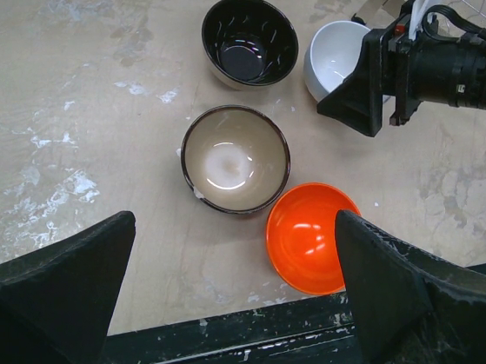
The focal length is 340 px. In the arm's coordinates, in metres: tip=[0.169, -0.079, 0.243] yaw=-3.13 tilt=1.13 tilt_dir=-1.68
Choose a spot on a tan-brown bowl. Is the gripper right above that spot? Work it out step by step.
Tan-brown bowl: at (236, 162)
Where the gripper would land: (187, 243)
Error right in the picture ≈ 0.049 m
Error up in the picture ≈ 0.090 m
Picture right, in the arm's axes = (cos(yaw), sin(yaw)) = (cos(-3.13), sin(-3.13)) = (-1.000, -0.012)
Picture up, in the arm's axes = (-sin(yaw), cos(yaw)) = (0.012, -1.000)
Move = error right × picture right + error up × picture up = 0.049 × (-1.000, -0.012) + 0.090 × (0.012, -1.000) = (-0.048, -0.091) m
Target = tip + move = (0.169, -0.079) + (-0.048, -0.091) = (0.121, -0.170) m
Distance to move = √((-0.048)² + (-0.091)²) = 0.103 m
Lined up (within 0.02 m)? 0.103 ≥ 0.02, so no
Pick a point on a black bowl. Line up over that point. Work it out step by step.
Black bowl: at (249, 38)
Where the gripper would land: (187, 243)
Error right in the picture ≈ 0.061 m
Error up in the picture ≈ 0.248 m
Picture right, in the arm's axes = (cos(yaw), sin(yaw)) = (cos(-3.13), sin(-3.13)) = (-1.000, -0.012)
Picture up, in the arm's axes = (-sin(yaw), cos(yaw)) = (0.012, -1.000)
Move = error right × picture right + error up × picture up = 0.061 × (-1.000, -0.012) + 0.248 × (0.012, -1.000) = (-0.058, -0.249) m
Target = tip + move = (0.169, -0.079) + (-0.058, -0.249) = (0.111, -0.328) m
Distance to move = √((-0.058)² + (-0.249)²) = 0.256 m
Lined up before the move (within 0.02 m)? 0.256 ≥ 0.02, so no
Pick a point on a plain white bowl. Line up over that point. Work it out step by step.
Plain white bowl: at (334, 49)
Where the gripper would land: (187, 243)
Error right in the picture ≈ 0.168 m
Error up in the picture ≈ 0.242 m
Picture right, in the arm's axes = (cos(yaw), sin(yaw)) = (cos(-3.13), sin(-3.13)) = (-1.000, -0.012)
Picture up, in the arm's axes = (-sin(yaw), cos(yaw)) = (0.012, -1.000)
Move = error right × picture right + error up × picture up = 0.168 × (-1.000, -0.012) + 0.242 × (0.012, -1.000) = (-0.165, -0.244) m
Target = tip + move = (0.169, -0.079) + (-0.165, -0.244) = (0.004, -0.323) m
Distance to move = √((-0.165)² + (-0.244)²) = 0.295 m
Lined up before the move (within 0.02 m)? 0.295 ≥ 0.02, so no
